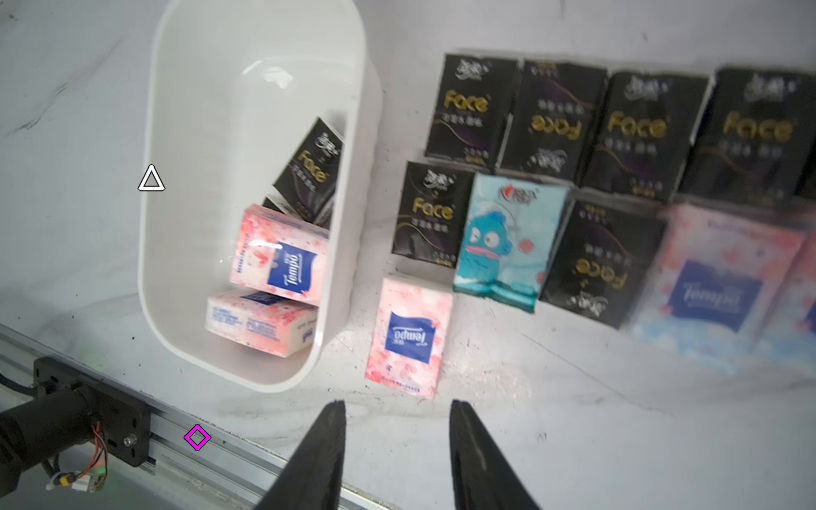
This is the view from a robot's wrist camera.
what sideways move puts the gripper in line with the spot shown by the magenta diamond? left by 213 millimeters
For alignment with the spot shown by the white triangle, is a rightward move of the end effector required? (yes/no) no
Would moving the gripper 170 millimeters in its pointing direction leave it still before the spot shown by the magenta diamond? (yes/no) no
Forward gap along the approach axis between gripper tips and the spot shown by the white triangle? 142 millimeters
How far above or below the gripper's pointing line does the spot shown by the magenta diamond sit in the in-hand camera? down by 208 millimeters
